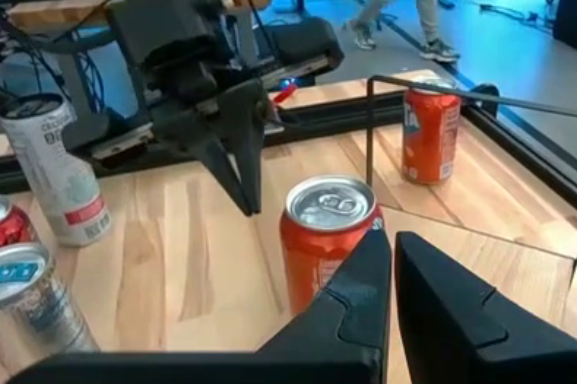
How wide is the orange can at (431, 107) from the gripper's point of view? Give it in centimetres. About 6.2 centimetres.
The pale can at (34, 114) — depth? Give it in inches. About 17.0 inches.
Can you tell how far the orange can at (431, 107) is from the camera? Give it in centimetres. About 53.4 centimetres.
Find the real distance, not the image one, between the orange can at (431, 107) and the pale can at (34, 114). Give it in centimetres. About 39.1 centimetres.
